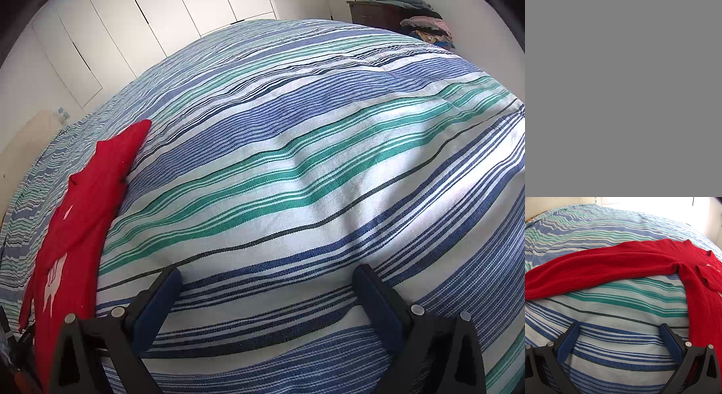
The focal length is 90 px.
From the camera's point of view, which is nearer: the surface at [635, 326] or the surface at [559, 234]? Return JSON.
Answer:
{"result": "surface at [635, 326]"}
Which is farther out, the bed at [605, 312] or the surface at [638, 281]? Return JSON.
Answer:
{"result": "surface at [638, 281]"}
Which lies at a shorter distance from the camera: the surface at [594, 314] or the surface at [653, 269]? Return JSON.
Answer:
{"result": "surface at [594, 314]"}
